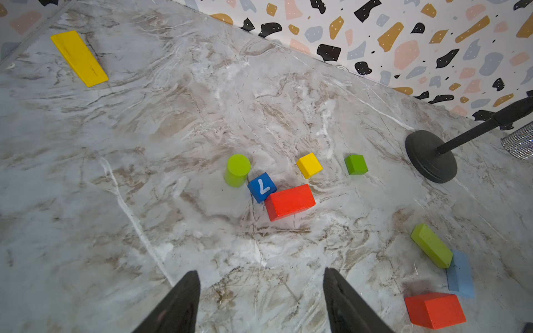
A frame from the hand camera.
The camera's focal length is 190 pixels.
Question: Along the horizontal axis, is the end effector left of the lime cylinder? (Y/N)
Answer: N

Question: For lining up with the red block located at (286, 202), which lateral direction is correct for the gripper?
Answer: right

